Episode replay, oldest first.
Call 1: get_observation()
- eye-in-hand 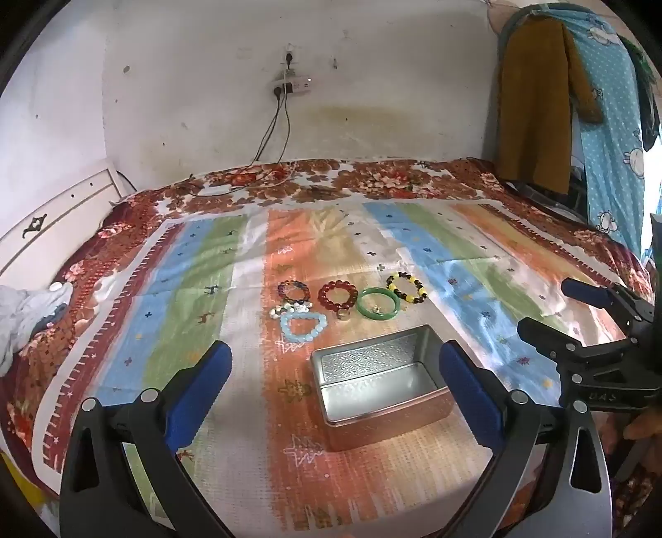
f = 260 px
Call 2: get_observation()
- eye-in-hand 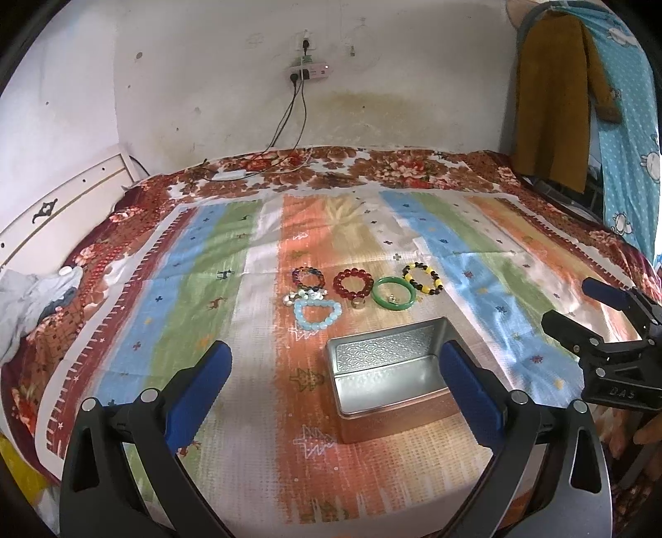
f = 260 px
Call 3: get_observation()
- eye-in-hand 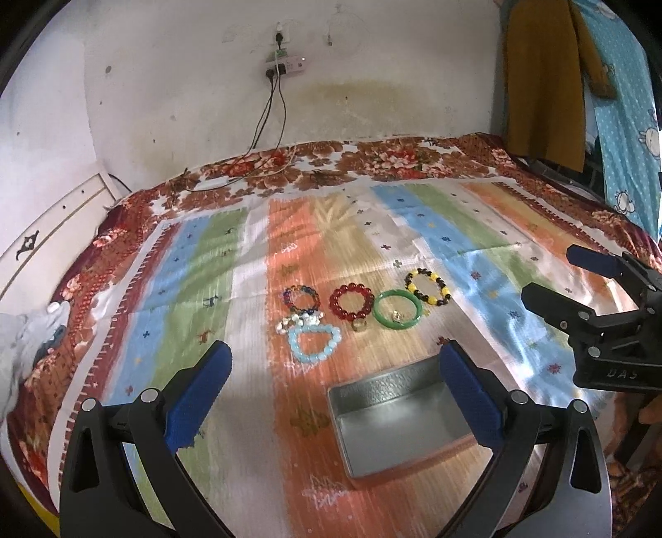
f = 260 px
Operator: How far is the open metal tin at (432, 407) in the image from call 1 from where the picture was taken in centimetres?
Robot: Its depth is about 21.2 cm.
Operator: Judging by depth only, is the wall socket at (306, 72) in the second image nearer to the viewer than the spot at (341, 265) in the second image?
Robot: No.
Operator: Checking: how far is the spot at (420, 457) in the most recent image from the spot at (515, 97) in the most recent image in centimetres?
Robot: I'd say 139.1 cm.
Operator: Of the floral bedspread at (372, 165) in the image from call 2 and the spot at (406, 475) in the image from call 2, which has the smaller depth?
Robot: The spot at (406, 475) in the image from call 2, I think.
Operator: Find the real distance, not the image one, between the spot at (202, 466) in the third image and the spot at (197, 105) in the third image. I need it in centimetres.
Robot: Close to 117.1 cm.
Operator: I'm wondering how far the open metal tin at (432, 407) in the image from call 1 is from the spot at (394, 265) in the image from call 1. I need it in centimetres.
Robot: Close to 33.6 cm.
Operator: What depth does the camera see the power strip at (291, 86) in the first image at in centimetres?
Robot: Approximately 86.0 cm.
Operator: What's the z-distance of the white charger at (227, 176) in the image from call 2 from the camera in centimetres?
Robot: Somewhere near 93.4 cm.
